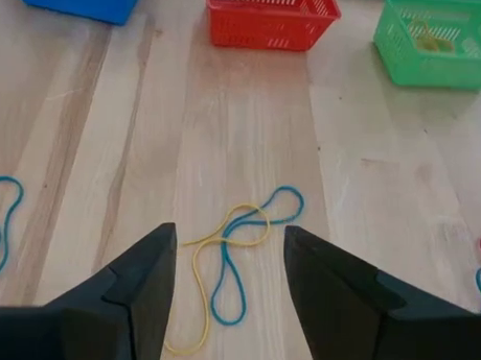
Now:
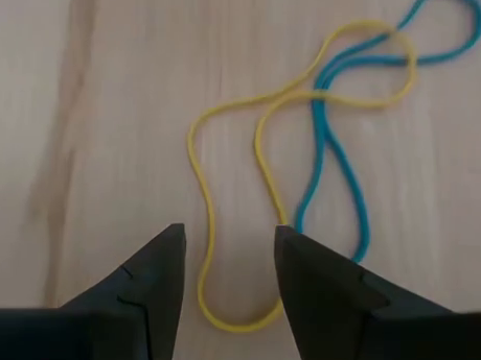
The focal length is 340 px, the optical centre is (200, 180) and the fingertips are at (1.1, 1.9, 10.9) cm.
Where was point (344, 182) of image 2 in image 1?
[235, 281]
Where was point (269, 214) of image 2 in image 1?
[198, 297]
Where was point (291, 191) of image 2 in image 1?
[209, 286]
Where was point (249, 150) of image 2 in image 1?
[190, 266]
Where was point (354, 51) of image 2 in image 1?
[242, 218]
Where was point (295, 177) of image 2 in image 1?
[211, 279]
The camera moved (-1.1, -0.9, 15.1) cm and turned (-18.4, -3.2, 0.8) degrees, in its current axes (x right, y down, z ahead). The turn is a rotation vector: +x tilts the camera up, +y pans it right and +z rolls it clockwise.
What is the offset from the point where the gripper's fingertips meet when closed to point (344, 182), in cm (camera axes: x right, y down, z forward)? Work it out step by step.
Match in image 1: (235, 281)
Lens distortion: small
Corrected for the turn = (235, 281) rotated by (18.4, 3.2, -0.8) degrees = (253, 169)
Disparity in x = 253 - 344 = -91 px
Pixels from centre = 253 - 200 = 53 px
Depth = (focal length * move right - pixels from centre * move ahead) / disparity = (340 * (-1.1) - 53 * 15.1) / (-91) = (-374 - 800.3) / (-91) = -1174.3 / (-91) = 12.9 cm
Right of the camera = (x - centre x) * depth / focal length = (344 - 200) * 12.9 / 340 = 5.5 cm
Down from the camera = (y - centre y) * depth / focal length = (182 - 180) * 12.9 / 340 = 0.1 cm
Offset = (right, down, depth) - fingertips = (5.5, 0.1, 12.9) - (1.1, 1.9, 10.9) = (4.4, -1.8, 2.0) cm
Between the fingers? no
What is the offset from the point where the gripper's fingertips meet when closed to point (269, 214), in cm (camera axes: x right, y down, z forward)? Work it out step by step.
Match in image 1: (198, 297)
Lens distortion: small
Corrected for the turn = (198, 297) rotated by (18.4, 3.2, -0.8) degrees = (218, 183)
Disparity in x = 218 - 269 = -51 px
Pixels from centre = 218 - 200 = 18 px
Depth = (focal length * move right - pixels from centre * move ahead) / disparity = (340 * (-1.1) - 18 * 15.1) / (-51) = (-374 - 271.8) / (-51) = -645.8 / (-51) = 12.7 cm
Right of the camera = (x - centre x) * depth / focal length = (269 - 200) * 12.7 / 340 = 2.6 cm
Down from the camera = (y - centre y) * depth / focal length = (214 - 180) * 12.7 / 340 = 1.3 cm
Offset = (right, down, depth) - fingertips = (2.6, 1.3, 12.7) - (1.1, 1.9, 10.9) = (1.5, -0.6, 1.8) cm
Between the fingers? no
